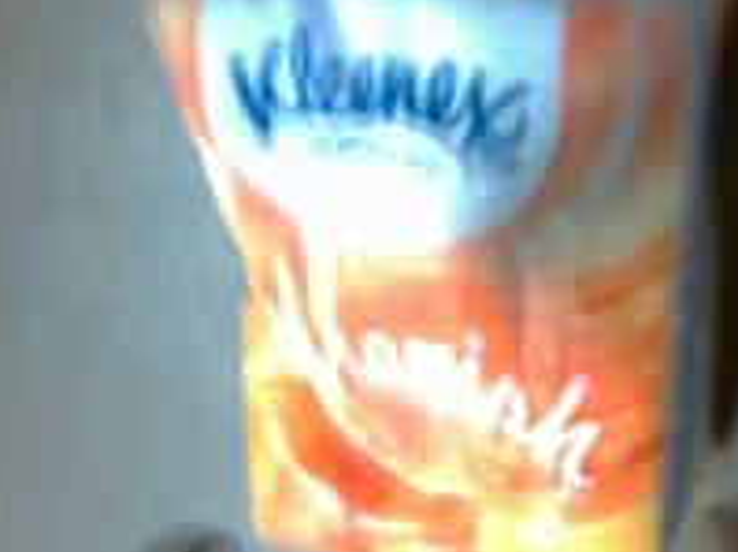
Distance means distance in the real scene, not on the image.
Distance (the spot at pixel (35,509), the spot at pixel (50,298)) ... 1.8 in
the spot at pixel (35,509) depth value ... 8.1 in
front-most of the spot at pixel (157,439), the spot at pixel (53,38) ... the spot at pixel (53,38)
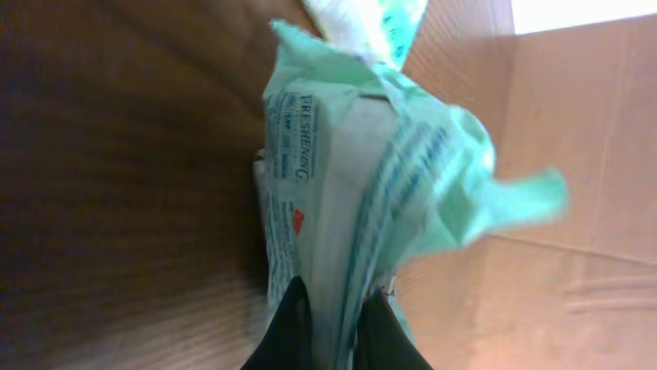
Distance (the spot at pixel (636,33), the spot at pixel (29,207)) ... 27.8 in
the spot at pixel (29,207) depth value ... 2.7 in
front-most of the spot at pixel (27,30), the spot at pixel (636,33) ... the spot at pixel (27,30)
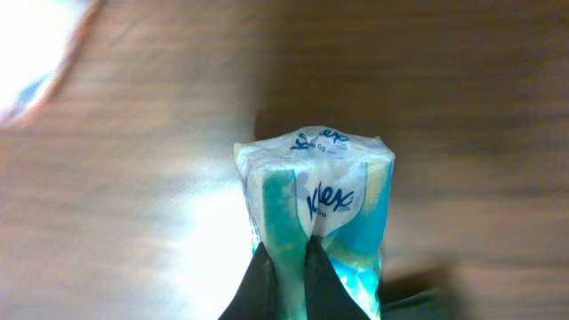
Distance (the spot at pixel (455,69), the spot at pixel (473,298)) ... 3.6 in
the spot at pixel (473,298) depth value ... 4.6 in
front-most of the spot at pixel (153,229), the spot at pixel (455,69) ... the spot at pixel (455,69)
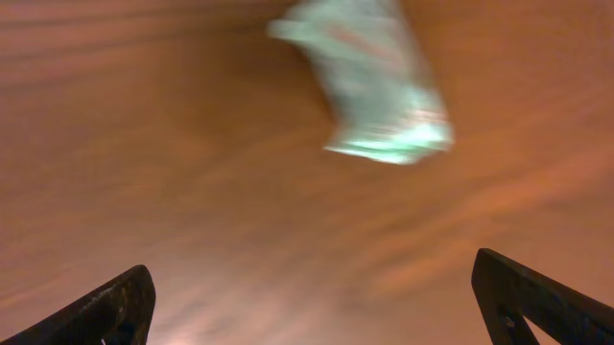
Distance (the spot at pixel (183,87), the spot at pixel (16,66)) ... 3.5 in
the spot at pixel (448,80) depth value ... 8.7 in
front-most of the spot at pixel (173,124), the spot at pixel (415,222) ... the spot at pixel (173,124)
